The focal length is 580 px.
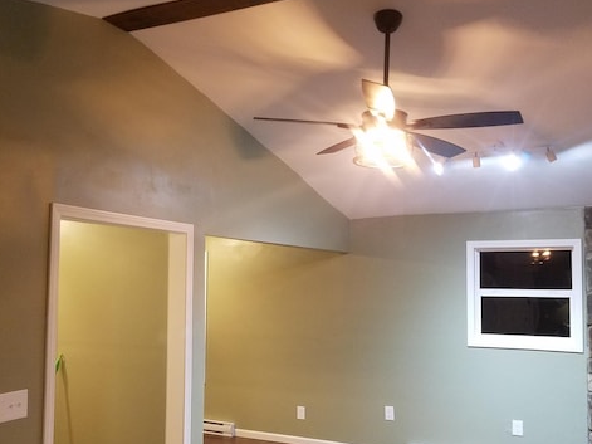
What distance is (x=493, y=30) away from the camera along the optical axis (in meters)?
2.76

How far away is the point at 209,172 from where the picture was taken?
3.86 metres

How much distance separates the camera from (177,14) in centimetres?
300

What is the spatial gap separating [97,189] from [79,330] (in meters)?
1.49

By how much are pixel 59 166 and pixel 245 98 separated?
1376 millimetres

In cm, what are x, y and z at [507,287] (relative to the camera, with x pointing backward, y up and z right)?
(-531, -60, 193)

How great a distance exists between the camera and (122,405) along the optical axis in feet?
12.9

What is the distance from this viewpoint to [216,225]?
12.8ft

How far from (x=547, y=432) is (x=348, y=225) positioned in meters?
2.58

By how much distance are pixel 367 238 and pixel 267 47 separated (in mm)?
3033

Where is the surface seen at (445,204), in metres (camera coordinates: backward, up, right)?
(-5.29, 0.16, 1.36)

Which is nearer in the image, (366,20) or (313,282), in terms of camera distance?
(366,20)

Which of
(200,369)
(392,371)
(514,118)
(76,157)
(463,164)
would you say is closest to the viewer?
(514,118)

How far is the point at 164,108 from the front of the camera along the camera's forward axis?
354cm

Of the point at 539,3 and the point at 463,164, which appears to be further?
the point at 463,164

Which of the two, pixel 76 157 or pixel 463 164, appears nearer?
pixel 76 157

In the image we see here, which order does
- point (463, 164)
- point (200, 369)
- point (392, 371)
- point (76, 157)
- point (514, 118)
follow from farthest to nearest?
1. point (392, 371)
2. point (463, 164)
3. point (200, 369)
4. point (76, 157)
5. point (514, 118)

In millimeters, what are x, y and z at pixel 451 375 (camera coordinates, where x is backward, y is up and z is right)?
(-5343, -1416, 1438)

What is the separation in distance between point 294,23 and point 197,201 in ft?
4.40

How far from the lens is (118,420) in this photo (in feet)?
12.9

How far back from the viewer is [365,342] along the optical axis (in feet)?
18.9

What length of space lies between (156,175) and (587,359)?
12.5 feet

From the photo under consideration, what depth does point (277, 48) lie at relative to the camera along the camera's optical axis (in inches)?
125
